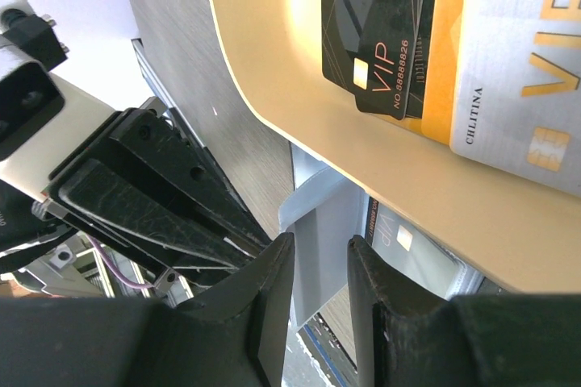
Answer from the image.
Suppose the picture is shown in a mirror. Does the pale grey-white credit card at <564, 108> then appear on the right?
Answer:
No
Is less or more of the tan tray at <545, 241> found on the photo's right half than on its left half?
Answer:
More
